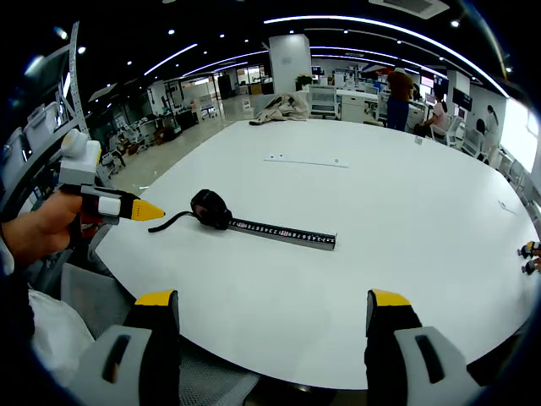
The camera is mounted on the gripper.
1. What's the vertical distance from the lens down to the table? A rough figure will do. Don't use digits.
two hundred ninety-two millimetres
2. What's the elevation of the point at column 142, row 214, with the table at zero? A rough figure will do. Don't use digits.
one hundred seventy-two millimetres
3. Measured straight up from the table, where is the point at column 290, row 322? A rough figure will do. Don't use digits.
zero millimetres
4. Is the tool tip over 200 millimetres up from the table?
no
